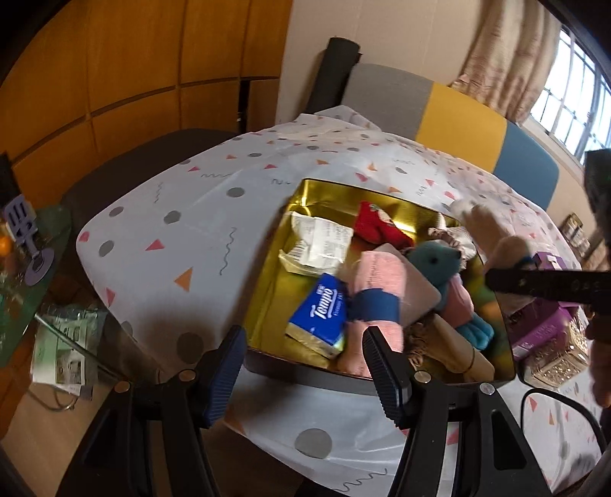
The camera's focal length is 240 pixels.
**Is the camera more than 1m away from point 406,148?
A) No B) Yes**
A

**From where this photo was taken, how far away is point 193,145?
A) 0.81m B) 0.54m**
B

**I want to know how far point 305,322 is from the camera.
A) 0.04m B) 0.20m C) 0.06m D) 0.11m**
B

